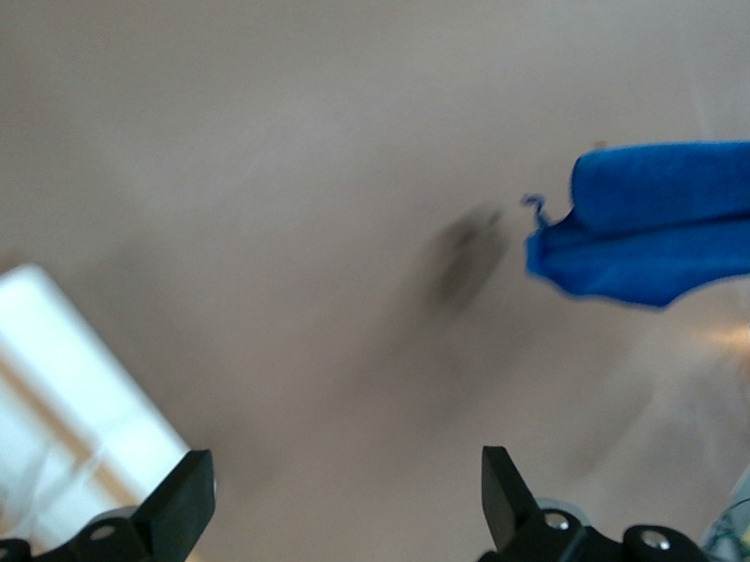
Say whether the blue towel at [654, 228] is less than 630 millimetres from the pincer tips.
Yes
